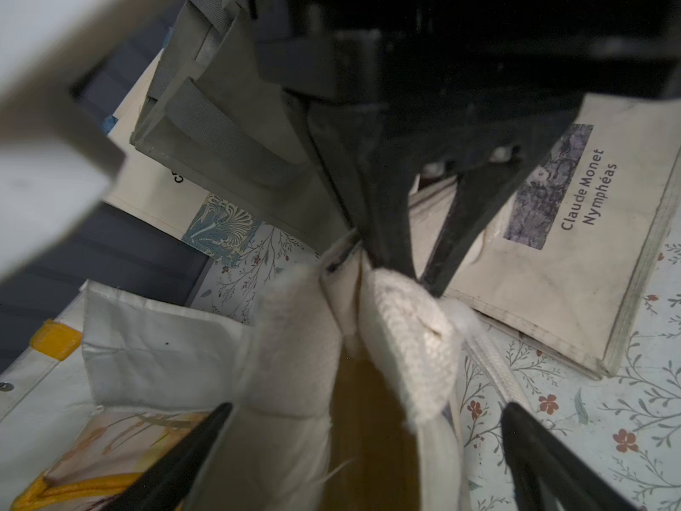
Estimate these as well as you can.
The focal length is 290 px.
front-most of pixel column 190, row 101, pixel column 211, row 399	Pixel column 190, row 101
pixel column 124, row 372 distance to camera	29 centimetres
pixel column 124, row 372 / pixel column 637, row 485 distance	48 centimetres
